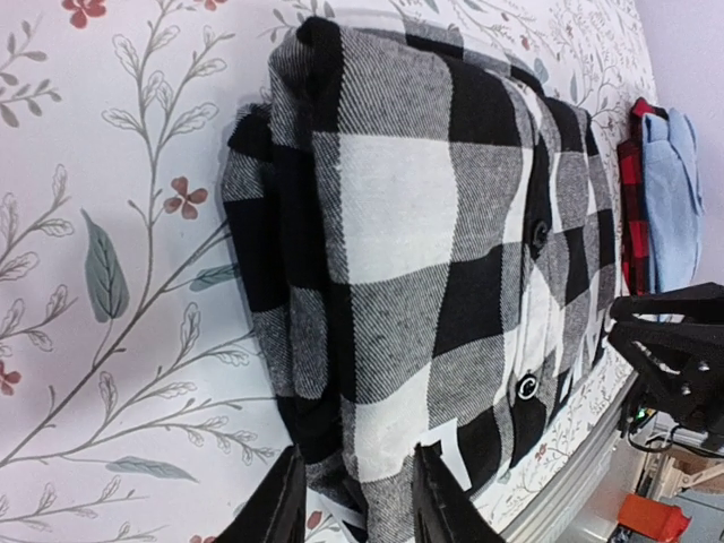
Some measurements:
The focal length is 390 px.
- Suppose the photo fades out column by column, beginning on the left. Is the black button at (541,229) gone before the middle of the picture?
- No
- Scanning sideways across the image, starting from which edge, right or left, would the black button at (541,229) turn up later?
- Left
